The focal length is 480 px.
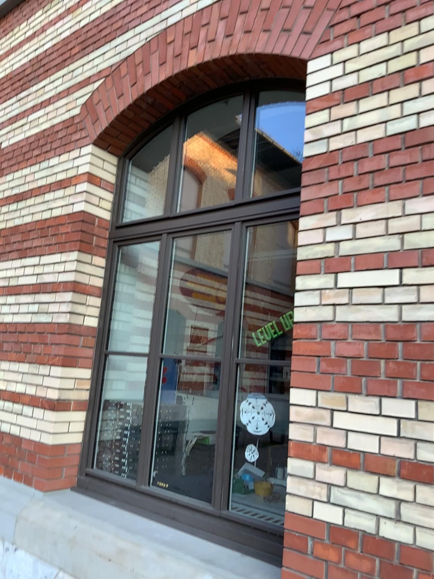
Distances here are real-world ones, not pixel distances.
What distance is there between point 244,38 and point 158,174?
1437 mm

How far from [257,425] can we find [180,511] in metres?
0.63

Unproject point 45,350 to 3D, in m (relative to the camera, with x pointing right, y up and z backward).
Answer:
(-1.17, -0.46, -3.29)

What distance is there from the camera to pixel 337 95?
2188mm

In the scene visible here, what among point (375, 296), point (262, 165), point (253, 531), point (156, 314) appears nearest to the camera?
point (375, 296)

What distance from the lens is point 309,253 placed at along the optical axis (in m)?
2.14

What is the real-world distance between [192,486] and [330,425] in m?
1.23

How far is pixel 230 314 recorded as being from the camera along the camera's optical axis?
258cm

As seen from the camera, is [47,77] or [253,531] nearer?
[253,531]

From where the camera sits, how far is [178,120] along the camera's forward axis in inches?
137

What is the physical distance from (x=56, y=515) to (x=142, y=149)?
2.49 metres

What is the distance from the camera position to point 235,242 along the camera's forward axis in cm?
265

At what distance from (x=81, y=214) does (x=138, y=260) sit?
0.53 metres

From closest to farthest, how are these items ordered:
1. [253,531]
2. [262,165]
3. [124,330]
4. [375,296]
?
[375,296]
[253,531]
[124,330]
[262,165]

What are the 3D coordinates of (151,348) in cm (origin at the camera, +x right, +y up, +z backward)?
(-40, -40, -296)

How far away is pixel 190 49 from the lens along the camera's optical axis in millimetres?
2932

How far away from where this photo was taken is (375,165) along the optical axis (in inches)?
78.7

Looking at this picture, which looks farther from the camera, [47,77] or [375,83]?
[47,77]

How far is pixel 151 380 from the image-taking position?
2928 mm

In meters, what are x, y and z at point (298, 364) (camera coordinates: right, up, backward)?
(0.35, -0.34, -2.05)

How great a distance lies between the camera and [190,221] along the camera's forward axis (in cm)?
296

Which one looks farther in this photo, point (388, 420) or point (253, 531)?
point (253, 531)

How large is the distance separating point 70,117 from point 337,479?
10.4 feet
